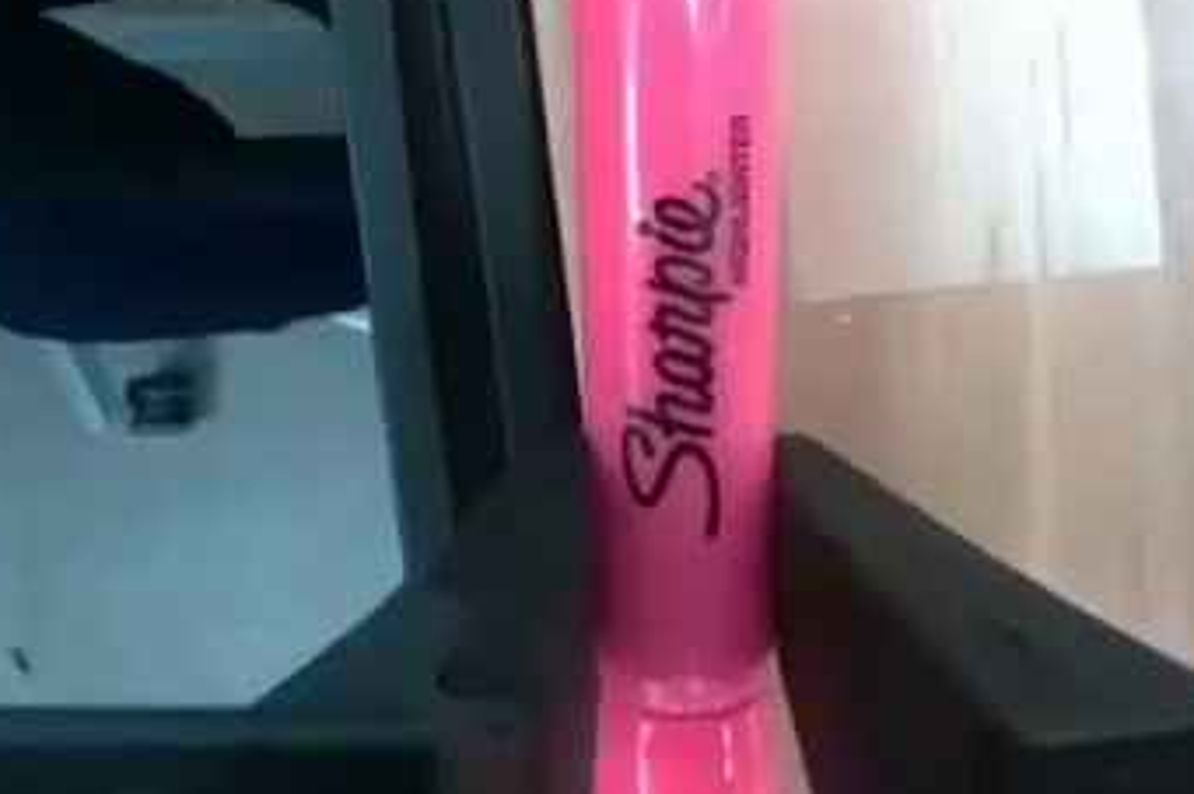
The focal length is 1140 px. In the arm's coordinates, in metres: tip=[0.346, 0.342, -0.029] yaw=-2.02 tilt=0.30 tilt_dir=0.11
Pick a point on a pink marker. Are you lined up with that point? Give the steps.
Pink marker: at (674, 166)
Going straight down, the gripper lands at: (684, 468)
Error right in the image ≈ 0.000 m
Error up in the image ≈ 0.029 m
Image right, in the arm's axes = (cos(yaw), sin(yaw)) = (cos(-2.02), sin(-2.02)) = (-0.434, -0.901)
Image up, in the arm's axes = (-sin(yaw), cos(yaw)) = (0.901, -0.434)
Move = error right × image right + error up × image up = 0.000 × (-0.434, -0.901) + 0.029 × (0.901, -0.434) = (0.026, -0.013) m
Goal = tip + move = (0.346, 0.342) + (0.026, -0.013) = (0.372, 0.329) m
Distance to move = √(0.026² + (-0.013)²) = 0.029 m
Lined up (within 0.02 m)? 0.029 ≥ 0.02, so no
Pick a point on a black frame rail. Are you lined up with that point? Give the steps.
Black frame rail: at (414, 96)
Going straight down, the gripper lands at: (684, 468)
Error right in the image ≈ -0.025 m
Error up in the image ≈ 0.035 m
Image right, in the arm's axes = (cos(yaw), sin(yaw)) = (cos(-2.02), sin(-2.02)) = (-0.434, -0.901)
Image up, in the arm's axes = (-sin(yaw), cos(yaw)) = (0.901, -0.434)
Move = error right × image right + error up × image up = -0.025 × (-0.434, -0.901) + 0.035 × (0.901, -0.434) = (0.042, 0.007) m
Goal = tip + move = (0.346, 0.342) + (0.042, 0.007) = (0.388, 0.349) m
Distance to move = √(0.042² + 0.007²) = 0.043 m
Lined up (within 0.02 m)? 0.043 ≥ 0.02, so no
